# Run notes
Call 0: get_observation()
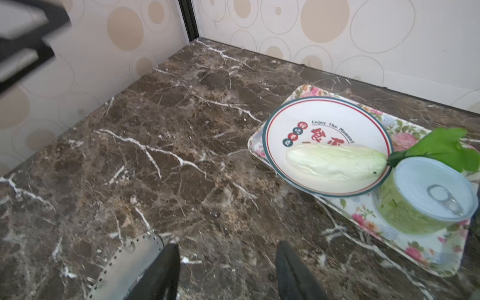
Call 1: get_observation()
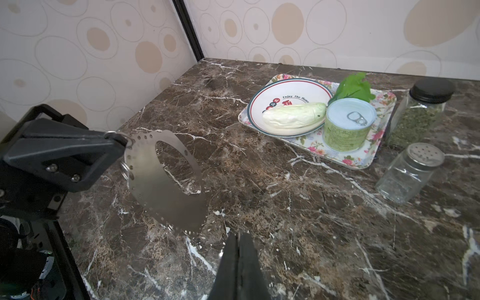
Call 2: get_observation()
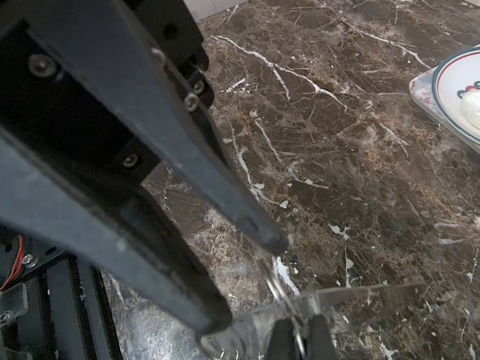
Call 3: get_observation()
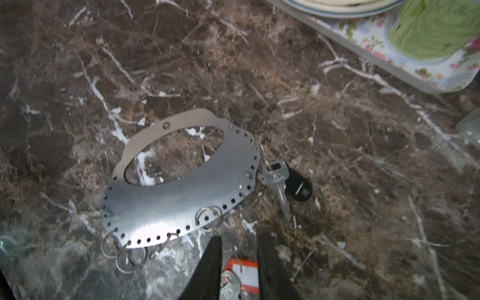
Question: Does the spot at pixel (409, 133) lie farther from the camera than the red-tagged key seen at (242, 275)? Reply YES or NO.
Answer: YES

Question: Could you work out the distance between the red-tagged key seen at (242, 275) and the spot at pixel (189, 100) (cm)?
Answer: roughly 17.8 centimeters

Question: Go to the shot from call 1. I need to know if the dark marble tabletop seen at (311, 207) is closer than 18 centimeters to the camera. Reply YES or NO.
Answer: NO

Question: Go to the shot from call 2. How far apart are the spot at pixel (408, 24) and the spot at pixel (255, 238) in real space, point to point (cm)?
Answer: About 56.1 centimeters apart.

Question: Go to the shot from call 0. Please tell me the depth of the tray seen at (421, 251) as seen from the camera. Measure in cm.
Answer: Close to 26.5 centimeters.

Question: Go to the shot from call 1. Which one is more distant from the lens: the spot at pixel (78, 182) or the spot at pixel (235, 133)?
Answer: The spot at pixel (235, 133) is the more distant one.

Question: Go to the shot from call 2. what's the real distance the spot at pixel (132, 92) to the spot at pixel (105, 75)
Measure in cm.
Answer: It comes to 0.8 centimeters.

